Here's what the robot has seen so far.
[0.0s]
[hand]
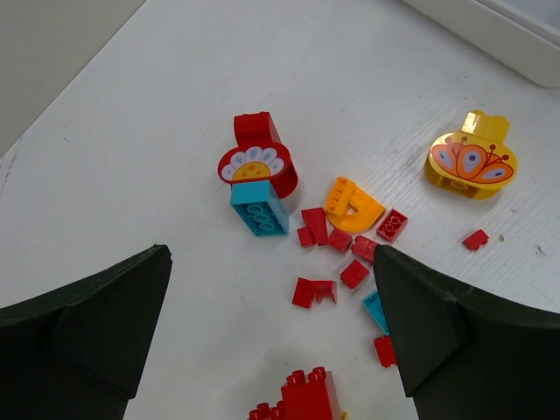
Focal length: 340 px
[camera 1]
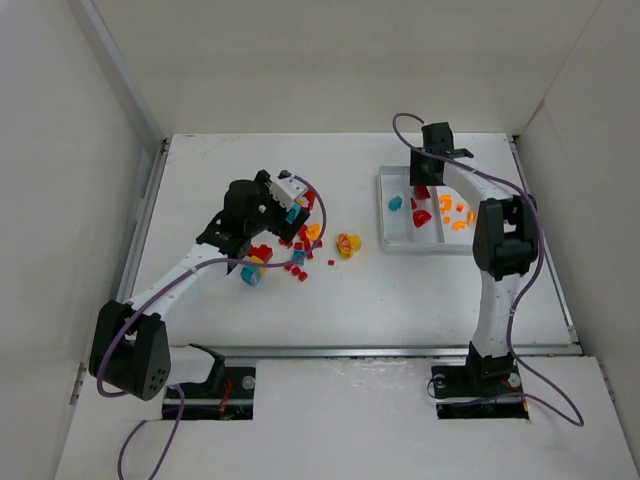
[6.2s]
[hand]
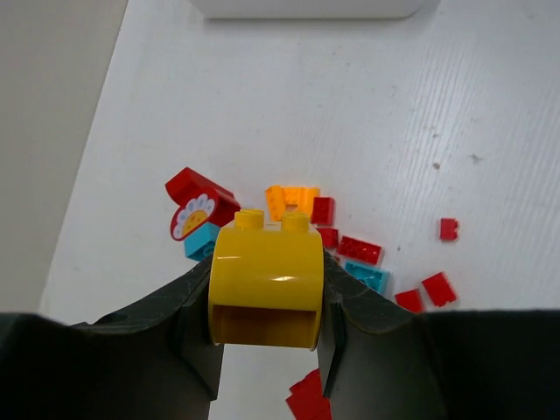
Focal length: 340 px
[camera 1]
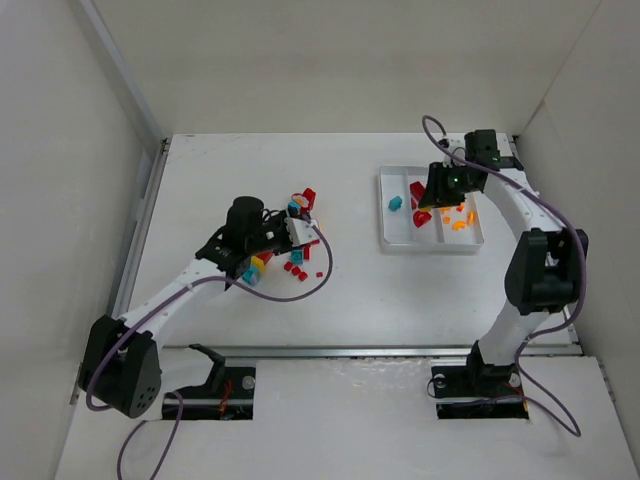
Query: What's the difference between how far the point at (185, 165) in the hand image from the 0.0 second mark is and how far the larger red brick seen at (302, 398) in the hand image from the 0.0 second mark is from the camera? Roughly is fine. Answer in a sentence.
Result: Behind the larger red brick seen at (302, 398) in the hand image from the 0.0 second mark, at a greater camera distance, sits the point at (185, 165) in the hand image from the 0.0 second mark, by 14 cm.
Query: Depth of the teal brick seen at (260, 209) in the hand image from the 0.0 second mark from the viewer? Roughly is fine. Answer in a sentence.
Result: The distance between the lens and the teal brick seen at (260, 209) in the hand image from the 0.0 second mark is 28 cm.
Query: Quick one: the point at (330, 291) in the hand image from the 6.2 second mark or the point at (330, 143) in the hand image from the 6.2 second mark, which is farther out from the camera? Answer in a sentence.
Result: From the camera's viewpoint, the farther of the point at (330, 143) in the hand image from the 6.2 second mark and the point at (330, 291) in the hand image from the 6.2 second mark is the point at (330, 143) in the hand image from the 6.2 second mark.
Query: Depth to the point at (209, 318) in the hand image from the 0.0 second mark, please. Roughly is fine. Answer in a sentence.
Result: The distance from the camera to the point at (209, 318) in the hand image from the 0.0 second mark comes out to 32 cm.
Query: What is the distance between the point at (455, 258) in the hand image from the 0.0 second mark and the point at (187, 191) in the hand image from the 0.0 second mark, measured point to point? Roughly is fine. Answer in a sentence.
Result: Measured in 3D, the distance from the point at (455, 258) in the hand image from the 0.0 second mark to the point at (187, 191) in the hand image from the 0.0 second mark is 26 cm.
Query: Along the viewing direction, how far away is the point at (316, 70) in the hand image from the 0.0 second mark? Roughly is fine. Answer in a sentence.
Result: From where the picture was taken, the point at (316, 70) in the hand image from the 0.0 second mark is about 35 cm away.
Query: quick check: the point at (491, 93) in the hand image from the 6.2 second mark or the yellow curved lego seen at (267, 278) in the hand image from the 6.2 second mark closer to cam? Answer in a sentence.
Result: Checking the point at (491, 93) in the hand image from the 6.2 second mark against the yellow curved lego seen at (267, 278) in the hand image from the 6.2 second mark, the one with less depth is the yellow curved lego seen at (267, 278) in the hand image from the 6.2 second mark.
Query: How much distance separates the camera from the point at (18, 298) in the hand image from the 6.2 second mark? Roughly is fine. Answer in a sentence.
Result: The scene depth at the point at (18, 298) in the hand image from the 6.2 second mark is 49 cm.
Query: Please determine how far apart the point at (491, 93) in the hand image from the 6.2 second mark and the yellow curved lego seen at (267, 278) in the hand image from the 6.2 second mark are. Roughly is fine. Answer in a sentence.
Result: The real-world distance between the point at (491, 93) in the hand image from the 6.2 second mark and the yellow curved lego seen at (267, 278) in the hand image from the 6.2 second mark is approximately 25 cm.
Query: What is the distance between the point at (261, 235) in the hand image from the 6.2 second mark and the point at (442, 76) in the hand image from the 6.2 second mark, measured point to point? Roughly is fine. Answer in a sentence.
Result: Going straight from the point at (261, 235) in the hand image from the 6.2 second mark to the point at (442, 76) in the hand image from the 6.2 second mark covers 24 cm.
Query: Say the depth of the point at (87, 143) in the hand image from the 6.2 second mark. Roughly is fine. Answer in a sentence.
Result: The distance from the camera to the point at (87, 143) in the hand image from the 6.2 second mark comes out to 50 cm.
